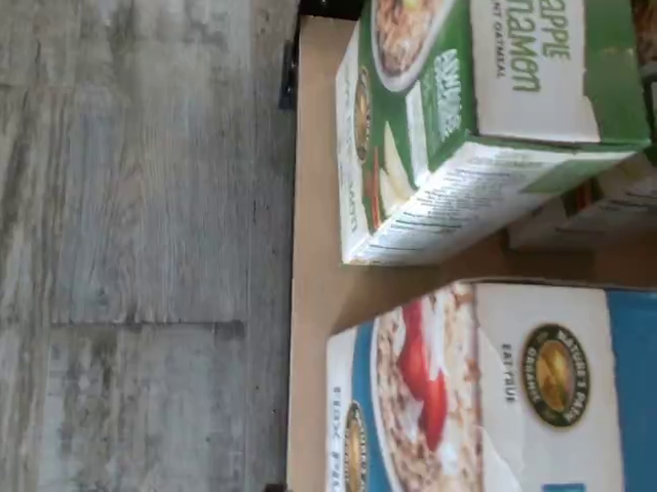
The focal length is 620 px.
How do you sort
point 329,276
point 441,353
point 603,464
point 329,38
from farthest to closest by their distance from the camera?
1. point 329,38
2. point 329,276
3. point 441,353
4. point 603,464

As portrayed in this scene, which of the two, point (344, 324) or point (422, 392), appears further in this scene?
point (344, 324)

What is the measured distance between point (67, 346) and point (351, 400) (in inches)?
9.21

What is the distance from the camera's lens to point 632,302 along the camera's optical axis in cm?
19.0

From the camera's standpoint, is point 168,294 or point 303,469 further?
point 168,294

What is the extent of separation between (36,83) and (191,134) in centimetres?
12.0

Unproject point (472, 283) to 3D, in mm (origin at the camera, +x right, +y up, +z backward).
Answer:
(40, -8, -182)

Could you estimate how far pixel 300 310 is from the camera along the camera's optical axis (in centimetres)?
37.8

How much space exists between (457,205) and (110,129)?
1.032 ft

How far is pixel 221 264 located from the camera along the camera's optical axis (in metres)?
0.46

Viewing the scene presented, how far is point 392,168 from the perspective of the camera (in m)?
0.27

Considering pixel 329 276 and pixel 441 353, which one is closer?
pixel 441 353

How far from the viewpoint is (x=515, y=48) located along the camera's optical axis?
0.664ft

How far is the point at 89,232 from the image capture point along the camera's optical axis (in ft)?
1.47

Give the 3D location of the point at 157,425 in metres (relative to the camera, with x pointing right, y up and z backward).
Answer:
(-0.122, -0.115, -0.423)

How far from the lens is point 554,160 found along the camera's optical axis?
209 millimetres

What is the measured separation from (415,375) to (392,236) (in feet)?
0.34

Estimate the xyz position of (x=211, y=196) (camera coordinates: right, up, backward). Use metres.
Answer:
(-0.095, 0.046, -0.467)

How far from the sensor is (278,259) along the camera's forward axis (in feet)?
1.52

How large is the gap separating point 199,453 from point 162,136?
23.4 cm

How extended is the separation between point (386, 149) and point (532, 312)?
0.390ft

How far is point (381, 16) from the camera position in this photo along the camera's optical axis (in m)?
0.29

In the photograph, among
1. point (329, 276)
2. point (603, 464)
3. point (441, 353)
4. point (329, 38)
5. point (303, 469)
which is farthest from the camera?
point (329, 38)
